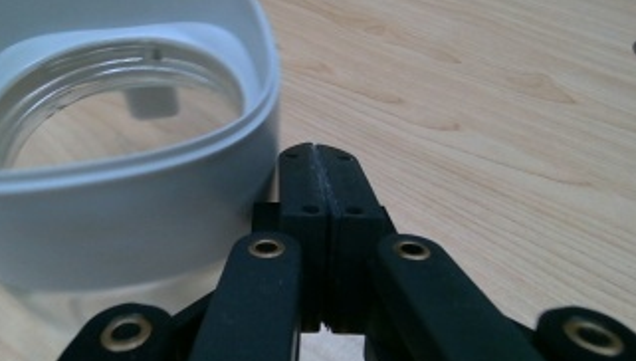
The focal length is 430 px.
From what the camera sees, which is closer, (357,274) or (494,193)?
(357,274)

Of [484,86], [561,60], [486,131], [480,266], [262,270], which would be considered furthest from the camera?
[561,60]

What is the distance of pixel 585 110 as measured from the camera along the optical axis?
0.25 m

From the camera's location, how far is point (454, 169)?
21.1 cm

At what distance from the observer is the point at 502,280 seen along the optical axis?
6.92 inches

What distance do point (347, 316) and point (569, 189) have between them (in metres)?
0.17

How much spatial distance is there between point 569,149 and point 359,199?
18.6 cm

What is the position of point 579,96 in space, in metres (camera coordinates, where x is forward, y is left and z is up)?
(0.257, -0.148, 0.048)

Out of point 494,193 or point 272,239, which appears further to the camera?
point 494,193

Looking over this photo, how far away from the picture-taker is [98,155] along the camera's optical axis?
0.19 m

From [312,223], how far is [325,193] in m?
0.01

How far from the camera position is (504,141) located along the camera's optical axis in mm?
227

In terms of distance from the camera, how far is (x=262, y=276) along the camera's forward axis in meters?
0.07

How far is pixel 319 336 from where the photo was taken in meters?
0.15

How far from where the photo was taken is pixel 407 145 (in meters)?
0.22

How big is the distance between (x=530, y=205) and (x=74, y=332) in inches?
7.63

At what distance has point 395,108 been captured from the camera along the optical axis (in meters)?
0.23

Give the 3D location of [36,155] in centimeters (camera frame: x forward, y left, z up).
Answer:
(18.9, 13.4, 1.2)

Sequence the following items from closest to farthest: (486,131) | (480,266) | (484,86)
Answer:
1. (480,266)
2. (486,131)
3. (484,86)

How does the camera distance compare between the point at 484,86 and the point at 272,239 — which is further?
the point at 484,86

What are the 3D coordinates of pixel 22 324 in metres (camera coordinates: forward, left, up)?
(0.142, 0.105, -0.051)

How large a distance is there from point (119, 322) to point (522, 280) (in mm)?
162

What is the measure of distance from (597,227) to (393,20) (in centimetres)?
17.4
